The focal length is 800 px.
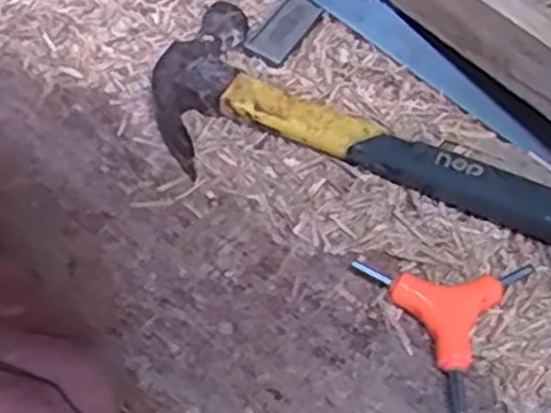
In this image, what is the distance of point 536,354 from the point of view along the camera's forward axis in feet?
1.365

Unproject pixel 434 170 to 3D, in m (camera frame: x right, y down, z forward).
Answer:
(0.095, -0.022, 0.470)

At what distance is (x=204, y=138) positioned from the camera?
500 mm

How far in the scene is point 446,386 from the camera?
0.407 m

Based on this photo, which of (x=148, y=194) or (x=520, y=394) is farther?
(x=148, y=194)

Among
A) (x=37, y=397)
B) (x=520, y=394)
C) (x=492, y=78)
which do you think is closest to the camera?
(x=37, y=397)

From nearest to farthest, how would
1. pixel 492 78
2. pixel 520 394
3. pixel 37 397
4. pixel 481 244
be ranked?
pixel 37 397
pixel 520 394
pixel 481 244
pixel 492 78

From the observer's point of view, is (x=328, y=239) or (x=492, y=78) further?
(x=492, y=78)

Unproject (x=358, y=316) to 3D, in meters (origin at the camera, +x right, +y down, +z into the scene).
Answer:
(0.045, 0.060, 0.431)

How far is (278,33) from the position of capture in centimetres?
55.4

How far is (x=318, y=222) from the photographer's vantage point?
1.521 ft

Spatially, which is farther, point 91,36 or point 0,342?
point 91,36

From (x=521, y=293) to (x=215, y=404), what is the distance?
0.180 meters

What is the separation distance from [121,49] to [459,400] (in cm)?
31.2

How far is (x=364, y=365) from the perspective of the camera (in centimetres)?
41.4

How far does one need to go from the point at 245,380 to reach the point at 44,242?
0.457ft

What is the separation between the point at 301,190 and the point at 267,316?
0.085 meters

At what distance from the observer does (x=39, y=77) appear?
53.2 centimetres

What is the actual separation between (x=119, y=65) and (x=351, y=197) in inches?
6.97

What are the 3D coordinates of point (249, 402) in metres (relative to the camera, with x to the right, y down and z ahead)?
(-0.013, 0.099, 0.401)

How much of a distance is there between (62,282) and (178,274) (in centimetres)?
6.1

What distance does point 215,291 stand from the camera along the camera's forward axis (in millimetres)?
440

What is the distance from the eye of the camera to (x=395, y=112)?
0.523 metres
